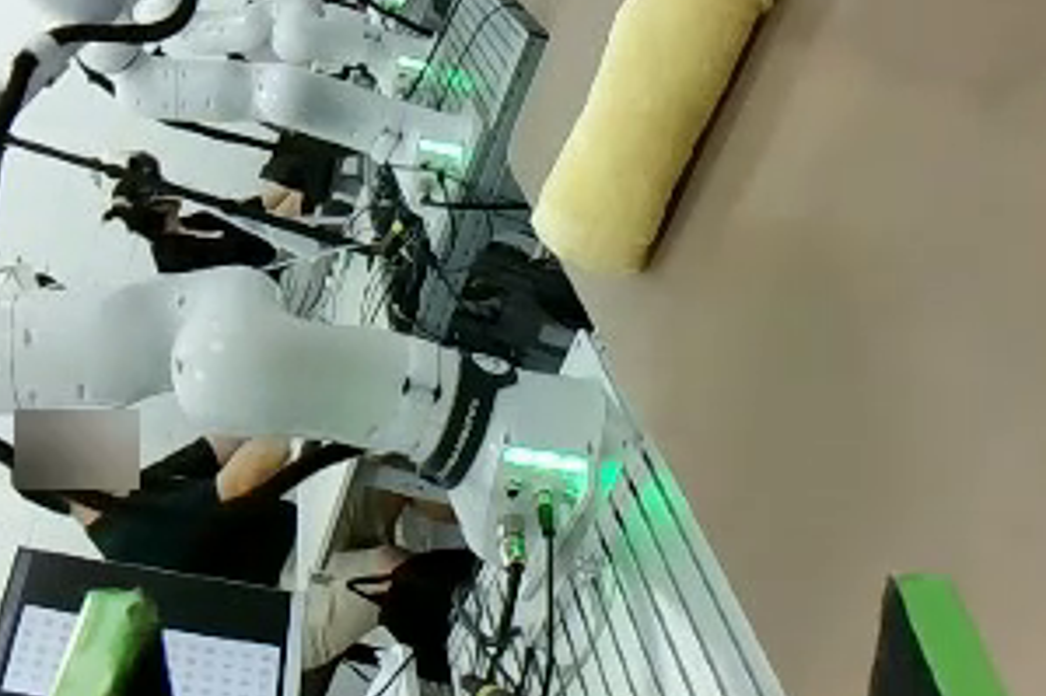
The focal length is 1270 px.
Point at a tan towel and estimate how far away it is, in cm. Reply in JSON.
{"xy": [690, 12], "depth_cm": 72.6}
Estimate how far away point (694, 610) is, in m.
0.905
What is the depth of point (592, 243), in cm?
78.0
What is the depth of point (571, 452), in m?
1.126
